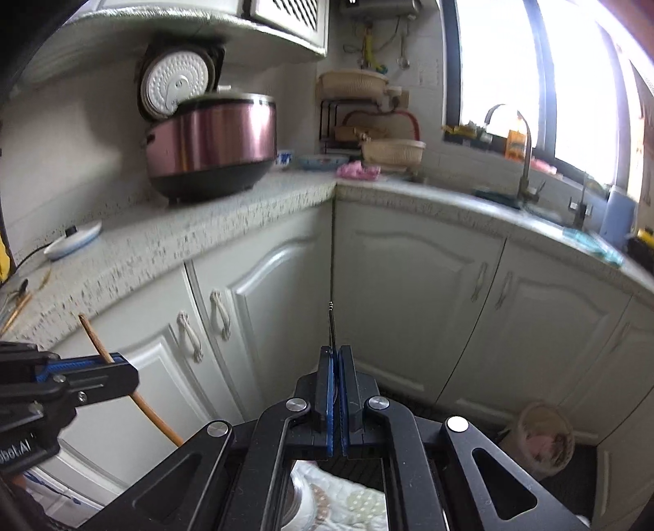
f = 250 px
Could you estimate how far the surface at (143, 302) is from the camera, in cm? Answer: 28.1 cm.
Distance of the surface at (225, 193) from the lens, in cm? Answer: 45.8 cm.
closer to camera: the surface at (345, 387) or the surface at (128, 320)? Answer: The surface at (345, 387).
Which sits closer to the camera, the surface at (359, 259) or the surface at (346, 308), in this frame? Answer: The surface at (359, 259).
